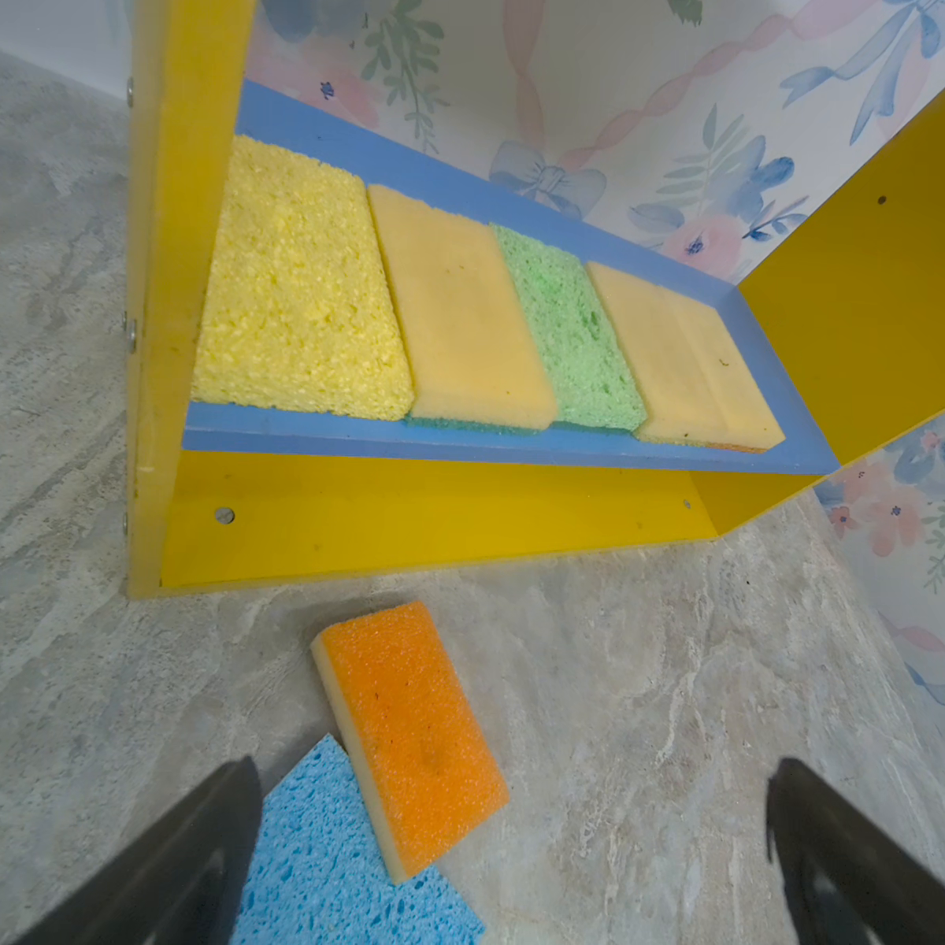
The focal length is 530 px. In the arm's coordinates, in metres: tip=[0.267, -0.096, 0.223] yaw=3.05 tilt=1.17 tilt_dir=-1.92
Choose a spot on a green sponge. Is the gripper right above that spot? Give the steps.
Green sponge: at (574, 339)
Where the gripper would land: (265, 864)
Offset right in the picture ≈ 0.071 m
Offset up in the picture ≈ 0.210 m
Picture right, in the arm's axes = (cos(yaw), sin(yaw)) = (cos(3.05), sin(3.05)) = (-0.996, 0.091)
Picture up, in the arm's axes = (-sin(yaw), cos(yaw)) = (-0.091, -0.996)
Move = offset right * picture right + offset up * picture up = 0.071 * (-0.996, 0.091) + 0.210 * (-0.091, -0.996) = (-0.090, -0.203) m
Target = tip + move = (0.267, -0.096) + (-0.090, -0.203) = (0.177, -0.299) m
Distance to move = sqrt((-0.090)^2 + (-0.203)^2) = 0.222 m
Lined up (within 0.02 m)? 0.222 >= 0.02, so no
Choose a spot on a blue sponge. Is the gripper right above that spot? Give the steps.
Blue sponge: at (322, 894)
Where the gripper would land: (265, 864)
Offset right in the picture ≈ 0.024 m
Offset up in the picture ≈ -0.011 m
Picture right, in the arm's axes = (cos(yaw), sin(yaw)) = (cos(3.05), sin(3.05)) = (-0.996, 0.091)
Picture up, in the arm's axes = (-sin(yaw), cos(yaw)) = (-0.091, -0.996)
Move = offset right * picture right + offset up * picture up = 0.024 * (-0.996, 0.091) + (-0.011) * (-0.091, -0.996) = (-0.023, 0.013) m
Target = tip + move = (0.267, -0.096) + (-0.023, 0.013) = (0.244, -0.083) m
Distance to move = sqrt((-0.023)^2 + 0.013^2) = 0.026 m
Lined up (within 0.02 m)? 0.026 >= 0.02, so no
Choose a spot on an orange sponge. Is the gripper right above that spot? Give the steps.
Orange sponge: at (422, 759)
Where the gripper would land: (265, 864)
Offset right in the picture ≈ 0.060 m
Offset up in the picture ≈ 0.042 m
Picture right, in the arm's axes = (cos(yaw), sin(yaw)) = (cos(3.05), sin(3.05)) = (-0.996, 0.091)
Picture up, in the arm's axes = (-sin(yaw), cos(yaw)) = (-0.091, -0.996)
Move = offset right * picture right + offset up * picture up = 0.060 * (-0.996, 0.091) + 0.042 * (-0.091, -0.996) = (-0.064, -0.036) m
Target = tip + move = (0.267, -0.096) + (-0.064, -0.036) = (0.203, -0.132) m
Distance to move = sqrt((-0.064)^2 + (-0.036)^2) = 0.073 m
Lined up (within 0.02 m)? 0.073 >= 0.02, so no
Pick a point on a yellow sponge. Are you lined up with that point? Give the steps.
Yellow sponge: at (301, 342)
Where the gripper would land: (265, 864)
Offset right in the picture ≈ -0.054 m, ignoring height (the point only appears right of the landing spot because of the viewpoint)
Offset up in the picture ≈ 0.137 m
Picture right, in the arm's axes = (cos(yaw), sin(yaw)) = (cos(3.05), sin(3.05)) = (-0.996, 0.091)
Picture up, in the arm's axes = (-sin(yaw), cos(yaw)) = (-0.091, -0.996)
Move = offset right * picture right + offset up * picture up = -0.054 * (-0.996, 0.091) + 0.137 * (-0.091, -0.996) = (0.041, -0.141) m
Target = tip + move = (0.267, -0.096) + (0.041, -0.141) = (0.308, -0.237) m
Distance to move = sqrt(0.041^2 + (-0.141)^2) = 0.147 m
Lined up (within 0.02 m)? 0.147 >= 0.02, so no
